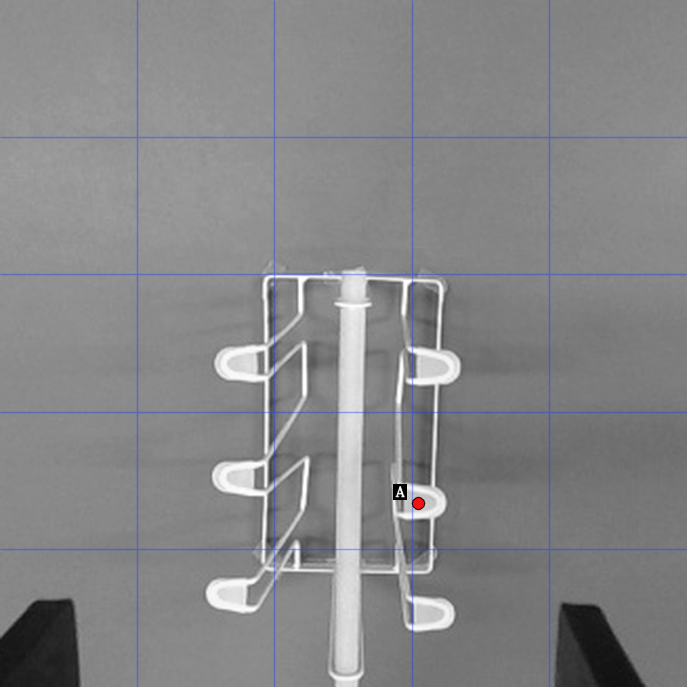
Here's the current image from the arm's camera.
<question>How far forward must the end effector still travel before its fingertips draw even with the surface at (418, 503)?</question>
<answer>The forward distance from the fingertips along the approach axis to the surface at (418, 503) is 30.2 cm.</answer>
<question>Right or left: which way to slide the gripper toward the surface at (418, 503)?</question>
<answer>Compared with the jaws, the surface at (418, 503) is off to the right.</answer>
